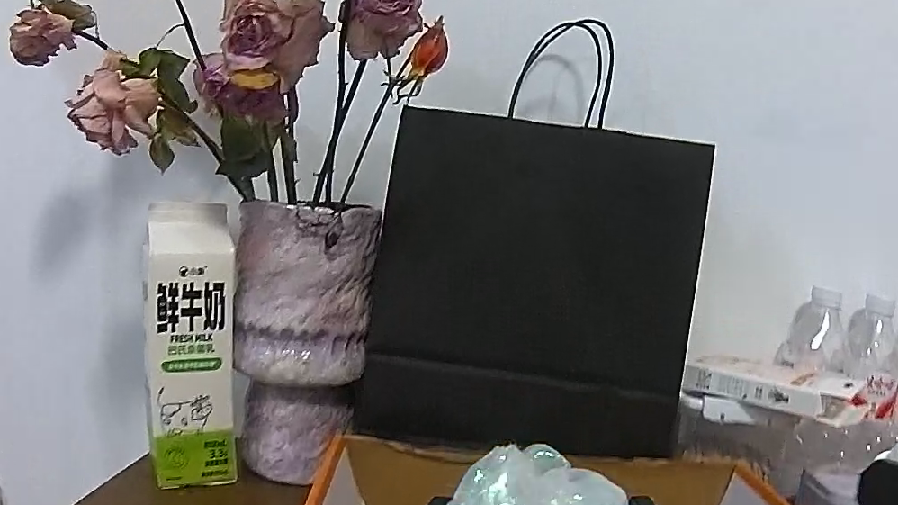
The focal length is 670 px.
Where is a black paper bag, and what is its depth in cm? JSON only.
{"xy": [538, 262], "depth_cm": 51.7}
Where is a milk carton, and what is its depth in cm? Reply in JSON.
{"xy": [188, 241], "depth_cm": 47.5}
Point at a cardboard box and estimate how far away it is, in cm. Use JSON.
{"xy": [373, 485], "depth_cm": 50.0}
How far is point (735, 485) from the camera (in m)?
0.53
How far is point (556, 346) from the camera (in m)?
0.53
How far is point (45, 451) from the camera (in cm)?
66.9
